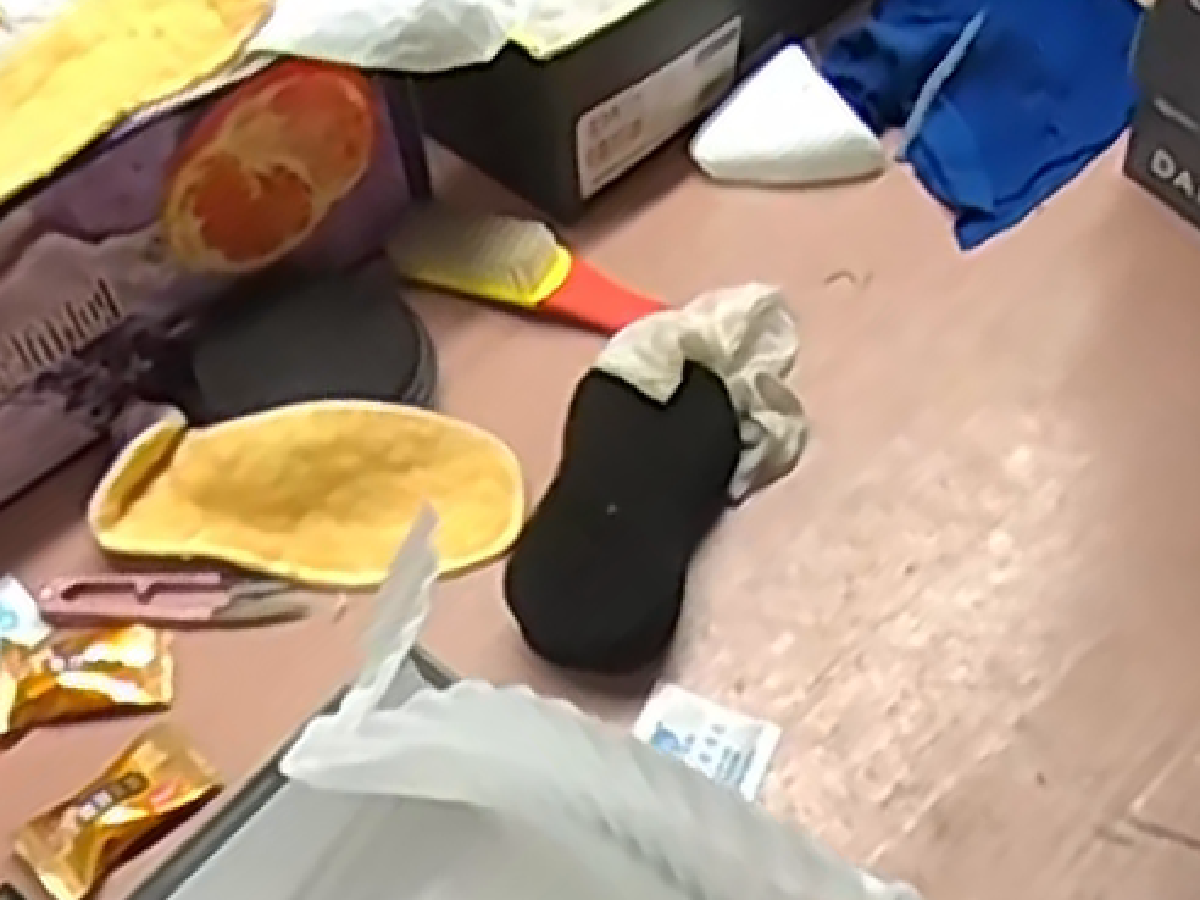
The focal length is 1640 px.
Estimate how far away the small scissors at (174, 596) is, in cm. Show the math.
Edge pixels: (37, 600), (314, 600)
Actual span across the line of sight ≈ 10.7 cm
Span in the image = 314 - 37 = 277 px
Distance = focal length * actual span / span in the image = 1640 * 10.7 / 277 = 63.4 cm
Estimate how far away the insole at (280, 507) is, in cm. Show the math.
Edge pixels: (88, 504), (527, 504)
Actual span across the line of sight ≈ 17.3 cm
Span in the image = 527 - 88 = 439 px
Distance = focal length * actual span / span in the image = 1640 * 17.3 / 439 = 64.6 cm
